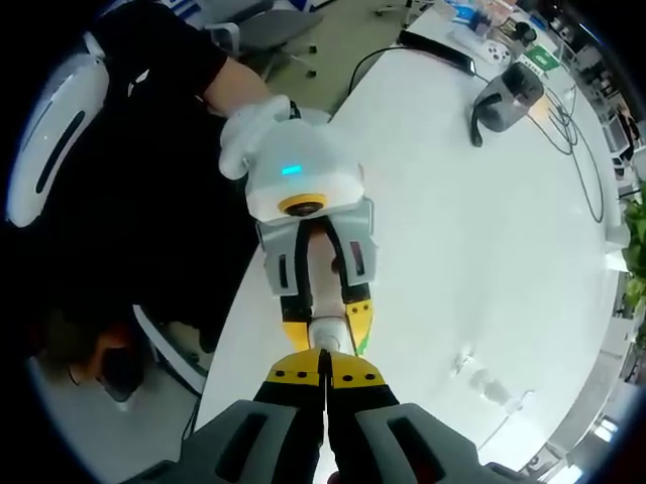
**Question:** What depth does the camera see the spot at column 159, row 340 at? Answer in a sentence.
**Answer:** The camera is separated from the spot at column 159, row 340 by 31.4 cm.

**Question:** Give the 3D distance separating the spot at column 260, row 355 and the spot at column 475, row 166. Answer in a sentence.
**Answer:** A string stretched from the spot at column 260, row 355 to the spot at column 475, row 166 would measure 39.5 cm.

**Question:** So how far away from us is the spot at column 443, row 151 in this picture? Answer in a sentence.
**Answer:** The camera is separated from the spot at column 443, row 151 by 24.6 cm.

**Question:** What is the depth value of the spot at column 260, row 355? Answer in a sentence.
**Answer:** The estimated depth of the spot at column 260, row 355 from the camera is 24.1 cm.

